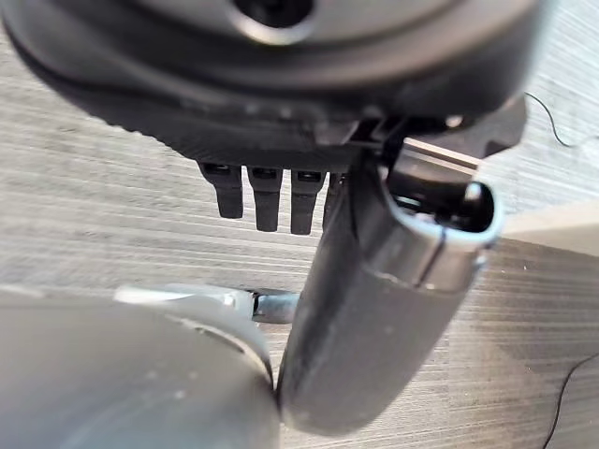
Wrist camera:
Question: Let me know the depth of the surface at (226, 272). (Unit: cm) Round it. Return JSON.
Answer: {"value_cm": 62}

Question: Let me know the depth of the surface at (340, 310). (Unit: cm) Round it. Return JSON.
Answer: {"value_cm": 6}

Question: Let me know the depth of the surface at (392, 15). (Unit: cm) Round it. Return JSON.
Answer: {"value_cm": 4}

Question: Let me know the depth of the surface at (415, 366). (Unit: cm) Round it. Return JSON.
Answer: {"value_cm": 7}

